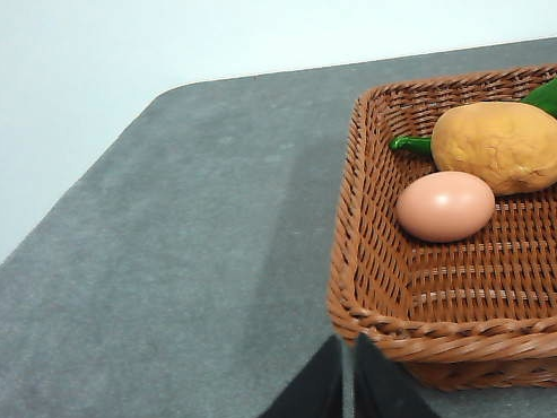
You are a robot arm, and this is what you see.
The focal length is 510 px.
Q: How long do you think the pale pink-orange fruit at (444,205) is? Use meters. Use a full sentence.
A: Measured along its longest side, the pale pink-orange fruit at (444,205) is about 0.060 m.
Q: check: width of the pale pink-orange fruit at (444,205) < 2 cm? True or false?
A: false
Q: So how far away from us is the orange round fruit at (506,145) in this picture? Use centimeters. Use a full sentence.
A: Relative to the camera, the orange round fruit at (506,145) sits at a depth of 32.1 cm.
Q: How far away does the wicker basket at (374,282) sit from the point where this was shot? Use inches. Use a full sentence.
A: In this image, the depth of the wicker basket at (374,282) is roughly 10.0 in.
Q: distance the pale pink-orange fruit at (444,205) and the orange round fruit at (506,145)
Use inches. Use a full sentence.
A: The actual distance between the pale pink-orange fruit at (444,205) and the orange round fruit at (506,145) is close to 2.4 in.
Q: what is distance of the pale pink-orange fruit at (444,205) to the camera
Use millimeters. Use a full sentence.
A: Relative to the camera, the pale pink-orange fruit at (444,205) sits at a depth of 301 mm.
